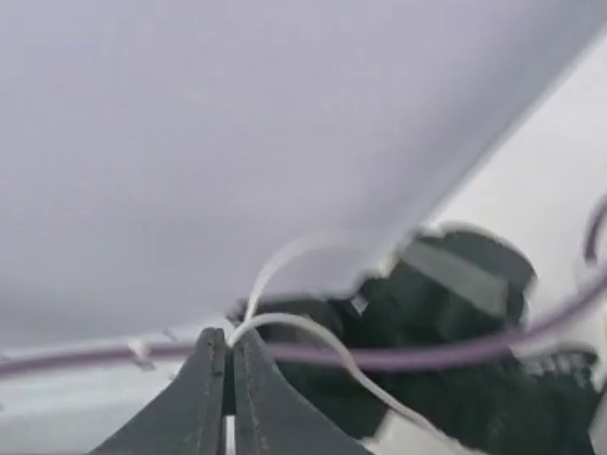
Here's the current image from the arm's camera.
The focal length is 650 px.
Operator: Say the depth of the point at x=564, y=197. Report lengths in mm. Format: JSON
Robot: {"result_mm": 631}
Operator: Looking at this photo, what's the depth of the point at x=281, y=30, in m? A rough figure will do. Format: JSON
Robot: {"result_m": 0.65}
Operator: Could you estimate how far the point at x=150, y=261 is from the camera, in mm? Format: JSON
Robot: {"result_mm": 699}
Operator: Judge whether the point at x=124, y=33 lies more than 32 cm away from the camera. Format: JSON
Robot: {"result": true}
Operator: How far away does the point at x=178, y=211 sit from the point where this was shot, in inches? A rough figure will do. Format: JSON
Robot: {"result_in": 27}
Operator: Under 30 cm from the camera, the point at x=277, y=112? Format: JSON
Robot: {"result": false}
